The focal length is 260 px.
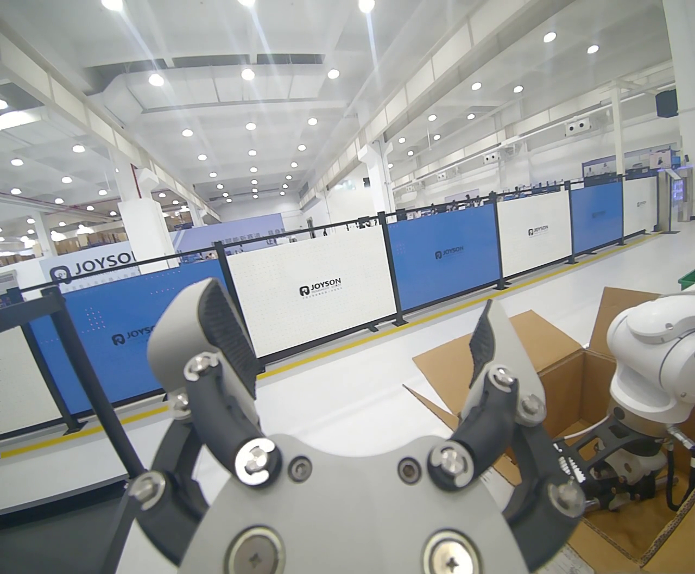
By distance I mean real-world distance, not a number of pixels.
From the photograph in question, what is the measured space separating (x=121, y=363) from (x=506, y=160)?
13.067 meters

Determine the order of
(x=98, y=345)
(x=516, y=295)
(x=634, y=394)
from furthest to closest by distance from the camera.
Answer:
(x=516, y=295)
(x=98, y=345)
(x=634, y=394)

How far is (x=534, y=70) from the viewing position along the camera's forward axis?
25.178ft

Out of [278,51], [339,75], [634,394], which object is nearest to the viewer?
[634,394]

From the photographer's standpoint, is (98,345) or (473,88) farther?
(473,88)

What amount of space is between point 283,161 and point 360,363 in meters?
12.319

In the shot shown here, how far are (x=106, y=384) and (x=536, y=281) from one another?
4456mm

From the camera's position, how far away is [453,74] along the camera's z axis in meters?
7.912

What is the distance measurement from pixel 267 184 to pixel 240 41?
600.9 centimetres

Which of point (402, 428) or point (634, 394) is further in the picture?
point (402, 428)

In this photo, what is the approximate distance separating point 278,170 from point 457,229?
11386 millimetres

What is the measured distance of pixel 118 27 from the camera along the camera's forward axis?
5114 millimetres

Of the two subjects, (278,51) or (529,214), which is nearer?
(529,214)

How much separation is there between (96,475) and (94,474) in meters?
0.035

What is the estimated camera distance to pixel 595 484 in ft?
0.854

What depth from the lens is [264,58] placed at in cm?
728.6

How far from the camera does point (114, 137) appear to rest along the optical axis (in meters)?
7.685

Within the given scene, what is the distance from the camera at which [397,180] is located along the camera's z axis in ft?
40.475

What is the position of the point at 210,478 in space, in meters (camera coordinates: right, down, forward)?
(-0.747, 0.988, 1.287)

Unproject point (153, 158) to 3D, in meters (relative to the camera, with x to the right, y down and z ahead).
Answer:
(-8.020, -5.140, 9.898)

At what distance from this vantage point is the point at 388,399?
1632mm

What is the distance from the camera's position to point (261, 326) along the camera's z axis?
2.336m

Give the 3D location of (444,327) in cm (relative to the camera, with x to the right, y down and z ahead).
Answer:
(84.8, 37.8, 245.0)
